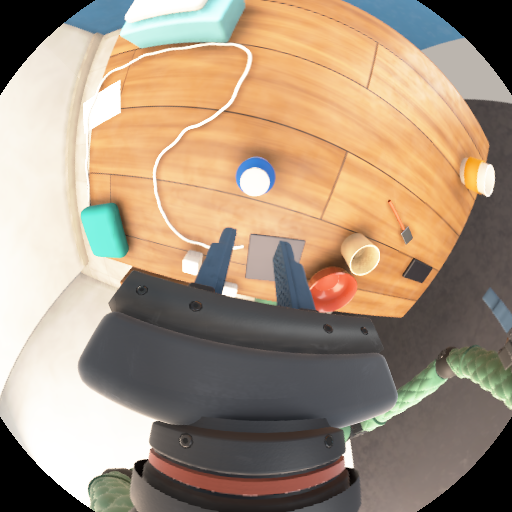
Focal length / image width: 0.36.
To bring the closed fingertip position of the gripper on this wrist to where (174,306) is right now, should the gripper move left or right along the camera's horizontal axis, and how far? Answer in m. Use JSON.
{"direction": "left", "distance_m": 0.027}

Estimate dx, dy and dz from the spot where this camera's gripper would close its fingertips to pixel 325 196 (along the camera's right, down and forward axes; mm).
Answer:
(126, -98, 149)

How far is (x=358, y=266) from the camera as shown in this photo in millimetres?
343

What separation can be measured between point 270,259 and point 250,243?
5.5 centimetres

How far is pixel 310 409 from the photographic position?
0.036m

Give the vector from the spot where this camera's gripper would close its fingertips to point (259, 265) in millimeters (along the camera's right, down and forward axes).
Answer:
(8, 29, 227)

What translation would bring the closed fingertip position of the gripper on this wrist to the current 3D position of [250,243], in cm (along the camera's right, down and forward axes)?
(-1.0, -1.5, 19.9)

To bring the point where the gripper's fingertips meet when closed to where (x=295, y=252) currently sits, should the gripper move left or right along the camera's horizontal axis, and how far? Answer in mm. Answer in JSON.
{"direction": "right", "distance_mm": 80}

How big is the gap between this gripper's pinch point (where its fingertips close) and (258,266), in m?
0.231

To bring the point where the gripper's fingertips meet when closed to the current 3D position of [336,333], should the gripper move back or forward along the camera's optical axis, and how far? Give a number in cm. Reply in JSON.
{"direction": "back", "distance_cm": 9.0}

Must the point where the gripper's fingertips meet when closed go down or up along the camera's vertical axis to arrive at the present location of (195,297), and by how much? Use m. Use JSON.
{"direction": "down", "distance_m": 0.024}

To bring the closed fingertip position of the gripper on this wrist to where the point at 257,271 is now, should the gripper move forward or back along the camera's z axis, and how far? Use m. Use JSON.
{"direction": "forward", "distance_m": 0.236}

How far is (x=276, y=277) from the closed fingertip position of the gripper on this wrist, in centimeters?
3.6

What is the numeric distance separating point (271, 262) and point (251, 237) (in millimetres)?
70

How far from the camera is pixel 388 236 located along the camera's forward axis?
0.339 meters

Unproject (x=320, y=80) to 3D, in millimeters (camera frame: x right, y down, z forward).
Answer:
(106, -289, 186)

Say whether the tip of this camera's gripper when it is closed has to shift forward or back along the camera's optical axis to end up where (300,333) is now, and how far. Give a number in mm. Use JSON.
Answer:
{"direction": "back", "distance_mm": 93}

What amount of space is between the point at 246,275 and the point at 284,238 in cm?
11.8

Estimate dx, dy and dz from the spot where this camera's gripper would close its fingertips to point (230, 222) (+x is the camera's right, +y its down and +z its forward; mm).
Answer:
(-47, -53, 181)

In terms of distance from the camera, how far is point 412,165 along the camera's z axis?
0.808 ft
